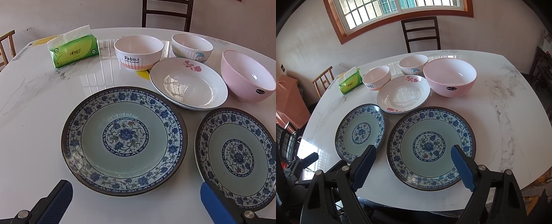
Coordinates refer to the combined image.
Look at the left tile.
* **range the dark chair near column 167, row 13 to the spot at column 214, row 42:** 0.55 m
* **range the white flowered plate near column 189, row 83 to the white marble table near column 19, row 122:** 0.40 m
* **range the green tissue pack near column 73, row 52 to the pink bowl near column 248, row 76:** 0.46 m
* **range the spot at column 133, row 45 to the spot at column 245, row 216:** 0.40 m
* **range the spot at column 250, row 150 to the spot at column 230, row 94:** 0.15 m
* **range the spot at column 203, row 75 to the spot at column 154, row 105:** 0.17 m
